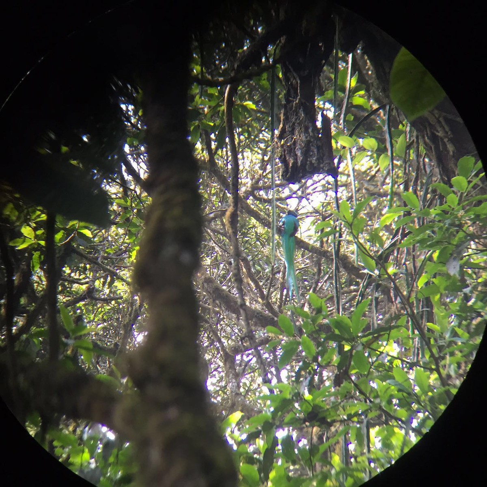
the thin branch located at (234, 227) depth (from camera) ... 370.0 centimeters.
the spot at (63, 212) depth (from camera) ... 351.0 centimeters.
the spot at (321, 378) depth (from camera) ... 356.5 centimeters.
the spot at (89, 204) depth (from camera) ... 351.9 centimeters.
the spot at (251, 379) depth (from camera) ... 344.6 centimeters.
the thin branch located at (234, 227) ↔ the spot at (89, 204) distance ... 94.9 centimeters.
